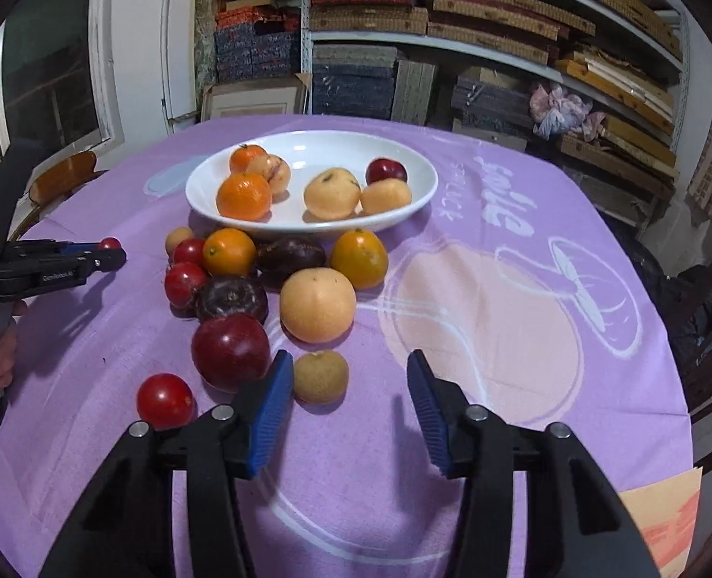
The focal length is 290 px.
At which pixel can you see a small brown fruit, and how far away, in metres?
[320,376], 0.129 metres

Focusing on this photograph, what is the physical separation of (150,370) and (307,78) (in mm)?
1366

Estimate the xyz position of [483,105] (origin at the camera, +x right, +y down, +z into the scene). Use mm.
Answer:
(555, -788, 986)

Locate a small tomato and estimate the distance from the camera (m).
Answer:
(165, 400), 0.108 m

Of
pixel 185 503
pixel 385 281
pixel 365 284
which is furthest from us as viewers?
pixel 385 281

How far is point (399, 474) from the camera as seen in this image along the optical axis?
0.379ft

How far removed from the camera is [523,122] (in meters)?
0.959

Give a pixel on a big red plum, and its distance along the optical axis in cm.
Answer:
(231, 350), 12.0 cm

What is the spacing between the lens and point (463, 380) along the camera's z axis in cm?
15.2

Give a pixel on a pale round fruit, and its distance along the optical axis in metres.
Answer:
[318, 304], 0.152 metres

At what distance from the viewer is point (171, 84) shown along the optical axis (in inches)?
39.74

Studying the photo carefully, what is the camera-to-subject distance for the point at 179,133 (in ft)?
1.883

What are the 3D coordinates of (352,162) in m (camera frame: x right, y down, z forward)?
(-0.004, -0.161, 0.347)

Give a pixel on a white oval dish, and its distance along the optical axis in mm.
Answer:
(317, 149), 361 mm

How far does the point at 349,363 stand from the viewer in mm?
160

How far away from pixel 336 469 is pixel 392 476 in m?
0.026

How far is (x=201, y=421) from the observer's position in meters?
0.068

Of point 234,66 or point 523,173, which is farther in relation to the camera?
point 234,66

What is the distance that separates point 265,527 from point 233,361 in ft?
0.263

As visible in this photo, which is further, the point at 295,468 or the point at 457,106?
the point at 457,106

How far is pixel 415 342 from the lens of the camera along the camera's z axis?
17.0 centimetres

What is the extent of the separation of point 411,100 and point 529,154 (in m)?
0.588
